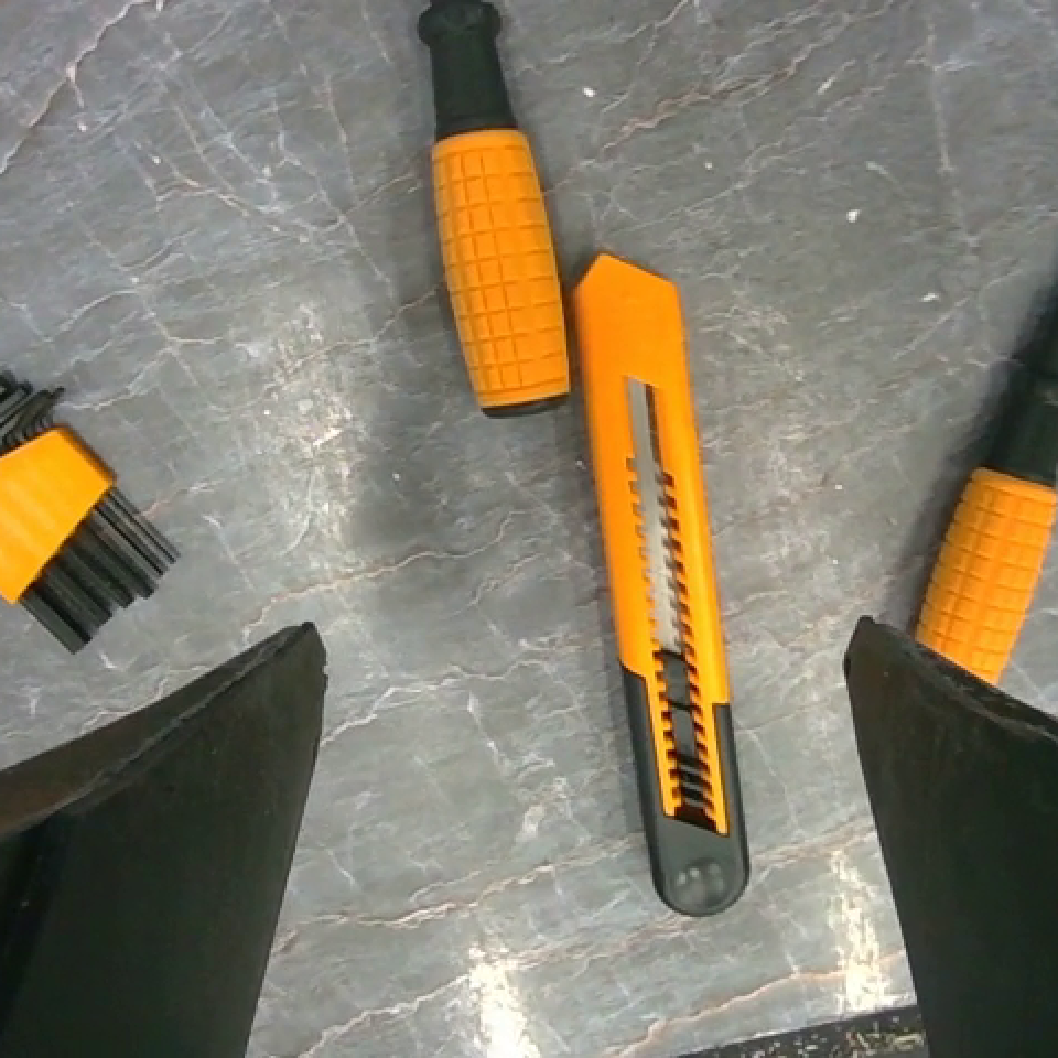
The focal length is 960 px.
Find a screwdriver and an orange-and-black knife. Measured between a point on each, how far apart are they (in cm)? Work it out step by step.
Screwdriver: pixel (490, 199), depth ≈ 18.2 cm
Orange-and-black knife: pixel (627, 303), depth ≈ 20.0 cm
Gap in the image plane ≈ 3.1 cm
Depth gap = 20.0 − 18.2 = 1.8 cm
Total distance = √(gap in the image plane² + depth gap²) = √(3.1² + 1.8²) = 3.6 cm
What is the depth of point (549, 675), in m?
0.234
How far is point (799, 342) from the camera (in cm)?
21.7
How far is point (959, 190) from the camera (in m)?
0.210
